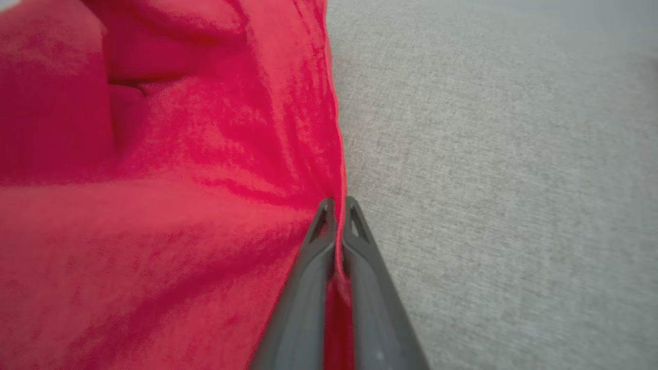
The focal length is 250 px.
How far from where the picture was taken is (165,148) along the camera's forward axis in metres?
0.13

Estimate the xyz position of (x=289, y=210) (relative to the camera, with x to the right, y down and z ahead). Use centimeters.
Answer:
(-1.7, 1.2, 11.0)

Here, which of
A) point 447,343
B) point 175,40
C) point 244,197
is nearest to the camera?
point 447,343

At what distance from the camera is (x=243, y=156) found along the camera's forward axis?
12.5cm

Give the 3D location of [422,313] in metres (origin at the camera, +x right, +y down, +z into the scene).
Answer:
(0.032, 0.045, 0.086)

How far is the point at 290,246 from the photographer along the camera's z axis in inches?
4.01

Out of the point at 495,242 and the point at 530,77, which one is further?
the point at 530,77

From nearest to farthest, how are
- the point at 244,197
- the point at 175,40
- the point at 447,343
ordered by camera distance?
the point at 447,343, the point at 244,197, the point at 175,40

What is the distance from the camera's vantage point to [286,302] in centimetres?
6.1

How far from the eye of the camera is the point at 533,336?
8.2cm

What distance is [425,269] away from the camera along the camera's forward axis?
9.4cm

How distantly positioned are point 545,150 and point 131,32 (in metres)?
0.23

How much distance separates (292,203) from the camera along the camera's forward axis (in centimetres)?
11.3

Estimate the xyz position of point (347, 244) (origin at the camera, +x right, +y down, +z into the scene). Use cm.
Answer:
(0.6, 1.8, 7.7)

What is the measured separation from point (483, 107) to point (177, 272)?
16.9 cm

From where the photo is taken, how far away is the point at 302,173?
0.12 m

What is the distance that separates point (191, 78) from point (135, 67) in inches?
1.21

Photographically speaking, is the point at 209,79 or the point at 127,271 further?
the point at 209,79

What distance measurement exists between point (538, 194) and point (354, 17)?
0.589ft

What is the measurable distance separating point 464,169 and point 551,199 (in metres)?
0.04

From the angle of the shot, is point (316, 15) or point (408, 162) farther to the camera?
point (316, 15)

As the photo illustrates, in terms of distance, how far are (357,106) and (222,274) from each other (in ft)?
0.34

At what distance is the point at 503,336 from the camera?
3.23 inches
